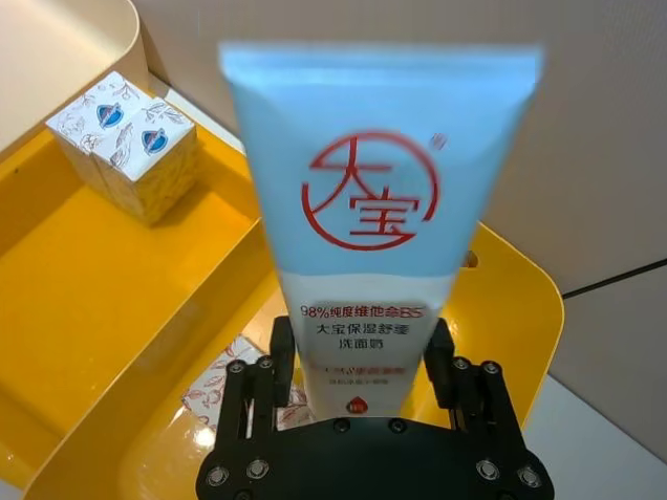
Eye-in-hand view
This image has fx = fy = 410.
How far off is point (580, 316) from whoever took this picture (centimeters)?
Around 30 centimeters
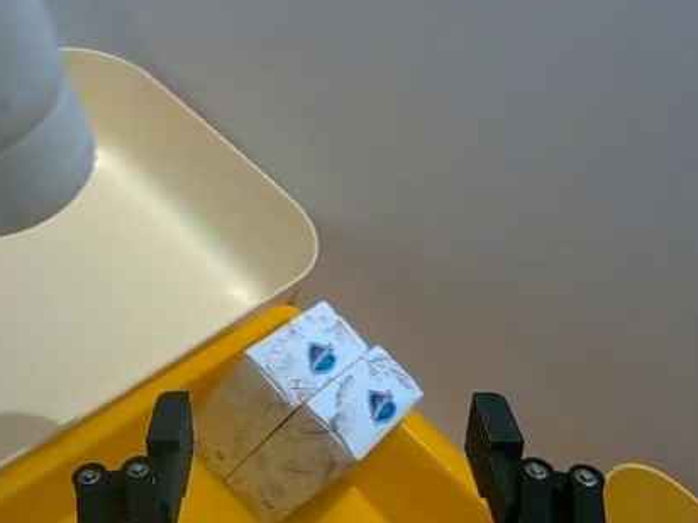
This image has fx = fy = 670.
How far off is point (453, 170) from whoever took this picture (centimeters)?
Around 36 centimeters
